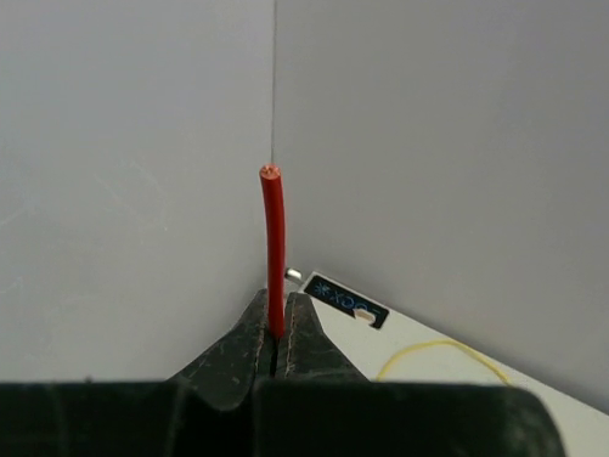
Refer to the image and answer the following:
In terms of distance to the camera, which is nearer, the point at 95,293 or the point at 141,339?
the point at 95,293

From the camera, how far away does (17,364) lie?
11.84 inches

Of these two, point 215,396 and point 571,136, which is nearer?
point 215,396

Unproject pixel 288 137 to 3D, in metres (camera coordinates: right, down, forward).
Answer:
(-0.016, -0.095, 0.507)

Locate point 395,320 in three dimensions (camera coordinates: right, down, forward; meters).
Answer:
(0.115, 0.116, 0.598)

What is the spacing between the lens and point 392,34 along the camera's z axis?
390 mm

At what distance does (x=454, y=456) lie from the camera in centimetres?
3.1

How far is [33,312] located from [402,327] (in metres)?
0.423

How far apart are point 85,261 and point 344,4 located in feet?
0.925

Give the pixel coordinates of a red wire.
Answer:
[274, 246]

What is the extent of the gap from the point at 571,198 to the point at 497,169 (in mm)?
65

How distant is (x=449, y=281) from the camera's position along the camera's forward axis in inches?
21.04

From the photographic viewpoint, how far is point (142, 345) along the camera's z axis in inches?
16.98

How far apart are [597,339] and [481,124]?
266mm

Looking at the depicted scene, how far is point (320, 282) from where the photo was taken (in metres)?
0.632

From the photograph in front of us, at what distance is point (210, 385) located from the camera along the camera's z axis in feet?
0.253

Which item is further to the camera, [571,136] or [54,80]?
[571,136]

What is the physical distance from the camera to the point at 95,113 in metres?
0.282
